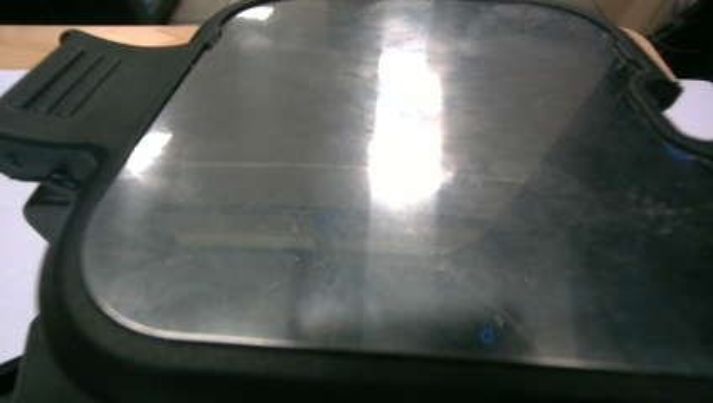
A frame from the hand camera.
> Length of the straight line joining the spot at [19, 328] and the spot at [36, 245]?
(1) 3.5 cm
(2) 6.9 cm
(1) 3.5 cm
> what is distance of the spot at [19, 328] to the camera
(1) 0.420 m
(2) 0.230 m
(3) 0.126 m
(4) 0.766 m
(3) 0.126 m
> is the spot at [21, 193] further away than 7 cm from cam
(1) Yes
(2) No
(1) Yes
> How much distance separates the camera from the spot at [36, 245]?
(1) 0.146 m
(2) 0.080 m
(1) 0.146 m
